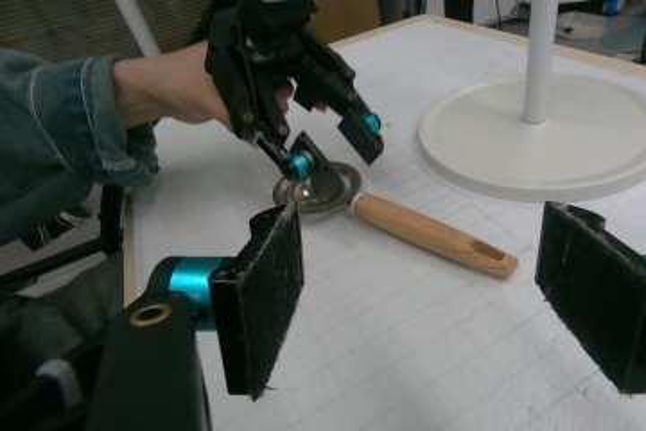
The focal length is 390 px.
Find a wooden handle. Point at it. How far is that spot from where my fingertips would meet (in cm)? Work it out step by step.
Where the fingertips would meet: at (411, 237), depth ≈ 11.2 cm
Wooden handle: at (401, 219), depth ≈ 26.3 cm
Forward = object depth − fingertip depth = 26.3 − 11.2 = 15.1 cm
Right of the fingertips ≈ 0.5 cm
Down from the fingertips ≈ -0.3 cm
Straight-line distance = √(forward² + right² + down²) = √(15.1² + 0.5² + (-0.3)²) = 15.1 cm
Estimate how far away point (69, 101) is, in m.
0.30
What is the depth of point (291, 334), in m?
0.23
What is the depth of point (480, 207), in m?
0.29
